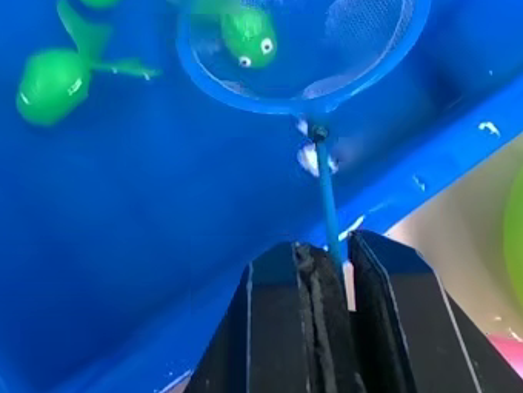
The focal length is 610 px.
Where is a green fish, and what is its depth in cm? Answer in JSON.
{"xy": [54, 83], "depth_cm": 18.4}
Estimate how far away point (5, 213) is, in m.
0.188
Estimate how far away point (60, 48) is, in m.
0.197
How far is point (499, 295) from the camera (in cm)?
20.6
